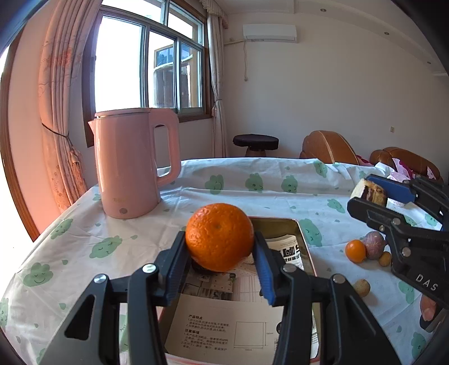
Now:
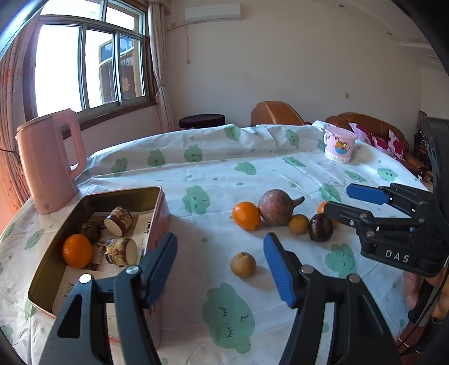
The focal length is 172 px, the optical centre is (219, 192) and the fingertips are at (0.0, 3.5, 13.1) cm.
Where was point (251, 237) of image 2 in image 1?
[358, 268]
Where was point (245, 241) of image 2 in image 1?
[355, 271]
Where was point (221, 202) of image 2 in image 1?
[330, 237]
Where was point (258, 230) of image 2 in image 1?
[362, 263]
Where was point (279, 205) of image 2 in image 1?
[380, 244]
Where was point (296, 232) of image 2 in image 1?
[384, 264]
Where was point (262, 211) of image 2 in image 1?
[368, 248]
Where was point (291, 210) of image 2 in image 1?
[383, 248]
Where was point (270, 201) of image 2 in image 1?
[375, 241]
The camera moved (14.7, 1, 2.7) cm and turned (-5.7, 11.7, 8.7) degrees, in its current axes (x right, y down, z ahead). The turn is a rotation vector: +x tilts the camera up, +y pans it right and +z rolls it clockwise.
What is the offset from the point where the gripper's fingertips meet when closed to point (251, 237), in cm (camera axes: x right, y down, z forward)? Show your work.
In image 1: (358, 268)
Lens distortion: too large to triangulate
Estimated depth ≈ 20.3 cm
Right of the camera ≈ 3.9 cm
Down from the camera ≈ 5.6 cm
From the fingertips = (right, down, depth) - fingertips = (3.9, 5.6, 20.3) - (0.0, 3.5, 13.1) = (3.9, 2.1, 7.2) cm
Would the fingertips close on that exact spot? no
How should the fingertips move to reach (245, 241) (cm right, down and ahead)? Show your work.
In image 1: (355, 271)
Lens distortion: too large to triangulate
Estimated depth ≈ 19.8 cm
Right of the camera ≈ 3.1 cm
Down from the camera ≈ 5.9 cm
From the fingertips = (right, down, depth) - fingertips = (3.1, 5.9, 19.8) - (0.0, 3.5, 13.1) = (3.1, 2.4, 6.7) cm
Would the fingertips close on that exact spot? no
